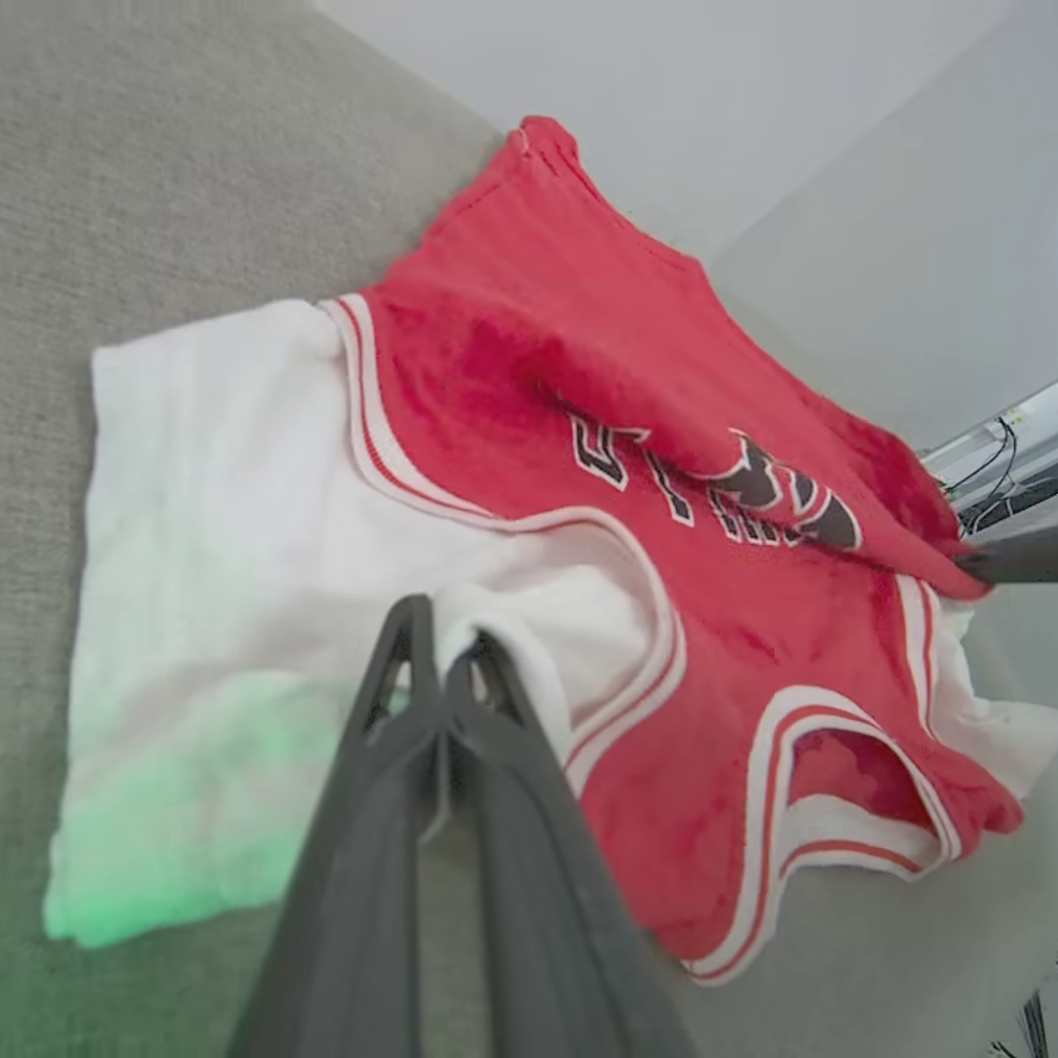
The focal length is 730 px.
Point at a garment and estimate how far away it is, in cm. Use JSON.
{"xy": [566, 394], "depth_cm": 21.4}
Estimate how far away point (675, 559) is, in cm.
22.9
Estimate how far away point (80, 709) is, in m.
0.111
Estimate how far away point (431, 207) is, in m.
0.242
